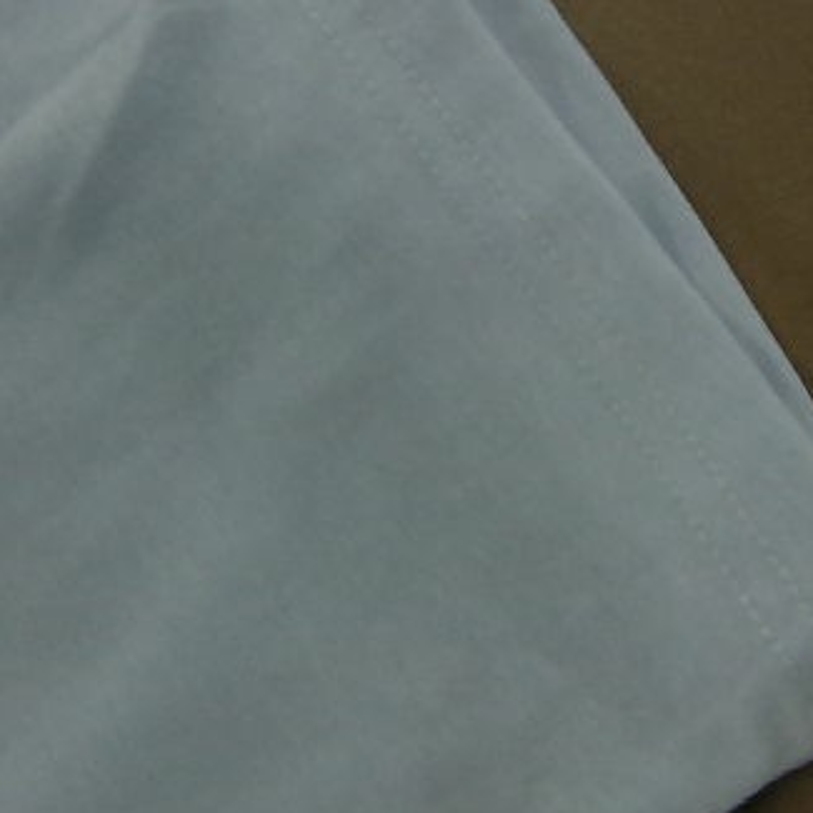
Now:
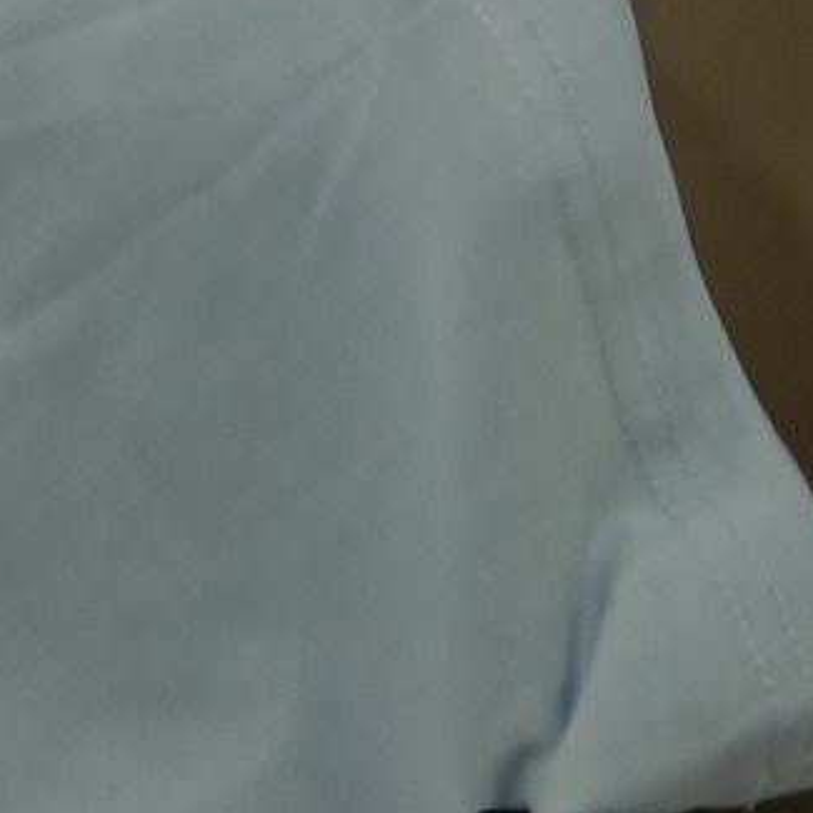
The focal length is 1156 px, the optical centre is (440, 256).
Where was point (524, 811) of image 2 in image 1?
out of view
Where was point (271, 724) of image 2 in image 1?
out of view
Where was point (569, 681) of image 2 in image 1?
out of view
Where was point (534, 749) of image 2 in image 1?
out of view
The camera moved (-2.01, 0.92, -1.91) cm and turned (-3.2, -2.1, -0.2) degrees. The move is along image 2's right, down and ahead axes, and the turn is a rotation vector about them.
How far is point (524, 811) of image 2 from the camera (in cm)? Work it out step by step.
In image 1: out of view, so can't triangulate
Depth ≈ 15.4 cm
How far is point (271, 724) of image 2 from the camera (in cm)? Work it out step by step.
In image 1: out of view, so can't triangulate
Depth ≈ 17.7 cm
